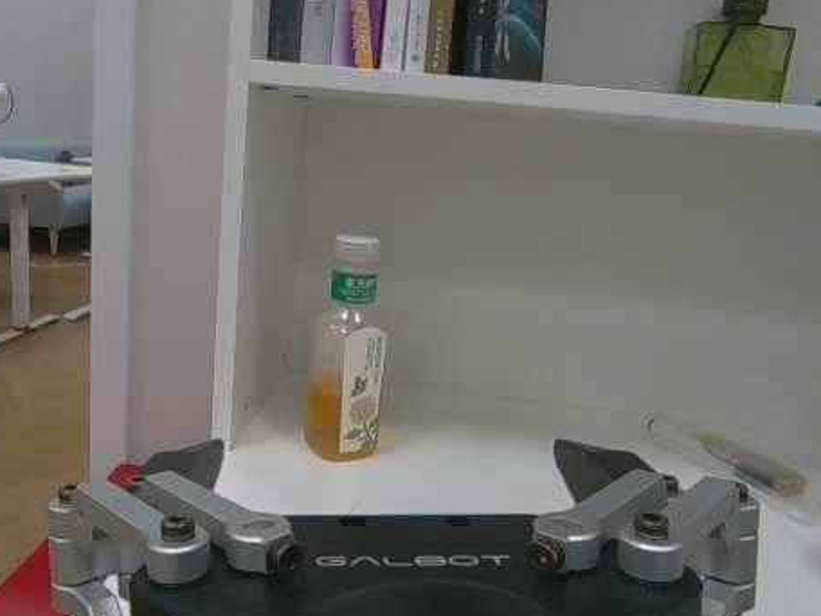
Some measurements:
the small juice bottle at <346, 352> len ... 20.6 centimeters
